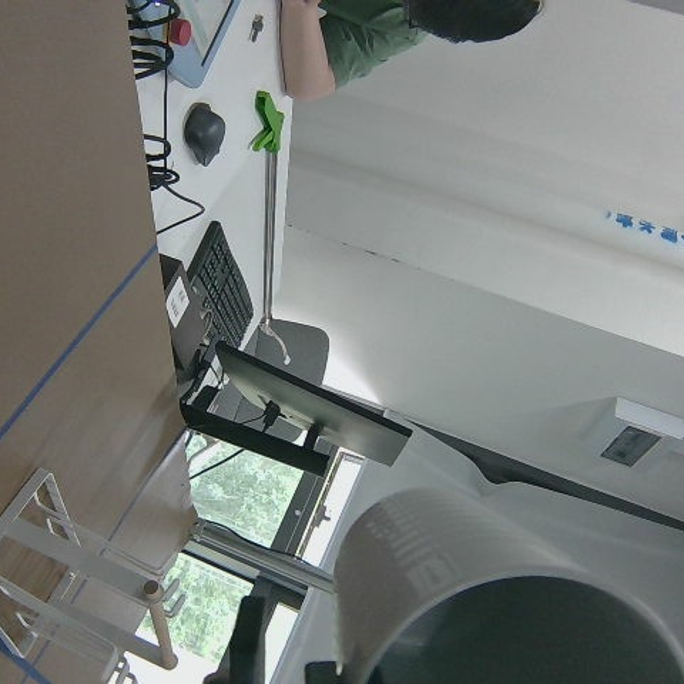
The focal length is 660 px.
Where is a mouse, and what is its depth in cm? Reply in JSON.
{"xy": [204, 127], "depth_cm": 95.0}
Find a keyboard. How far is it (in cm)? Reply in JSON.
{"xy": [214, 274], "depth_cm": 122.2}
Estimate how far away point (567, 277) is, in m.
2.325
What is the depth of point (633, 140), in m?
2.399
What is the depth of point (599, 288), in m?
2.302
